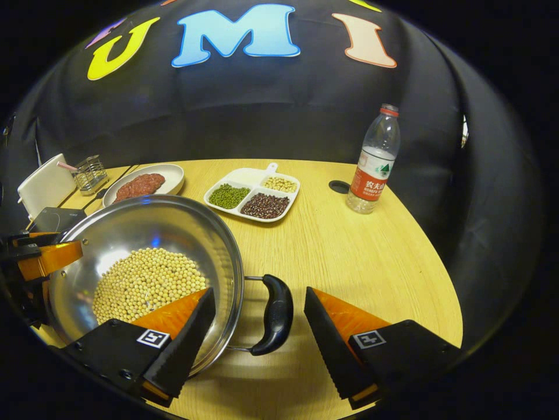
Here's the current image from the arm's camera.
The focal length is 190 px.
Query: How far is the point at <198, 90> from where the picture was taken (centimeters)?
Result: about 37.5cm
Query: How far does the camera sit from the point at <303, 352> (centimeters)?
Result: about 13.7cm
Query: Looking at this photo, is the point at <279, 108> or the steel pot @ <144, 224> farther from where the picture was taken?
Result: the point at <279, 108>
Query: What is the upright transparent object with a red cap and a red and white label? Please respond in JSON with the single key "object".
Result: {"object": "plastic bottle"}
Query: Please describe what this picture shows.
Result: A gripper with black and orange jaws is positioned over a wooden table that holds a metal pan of pale yellow beans, a divided white dish of assorted beans, a white bowl of reddish contents and a clear plastic bottle, with a dark backdrop bearing colourful letters behind.
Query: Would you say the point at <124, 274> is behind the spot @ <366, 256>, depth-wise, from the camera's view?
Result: no
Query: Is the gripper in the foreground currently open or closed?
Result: It is open.
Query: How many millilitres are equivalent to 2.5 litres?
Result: 2,500 millilitres
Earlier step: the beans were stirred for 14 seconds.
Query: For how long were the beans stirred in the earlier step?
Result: The beans were stirred for 14 seconds.
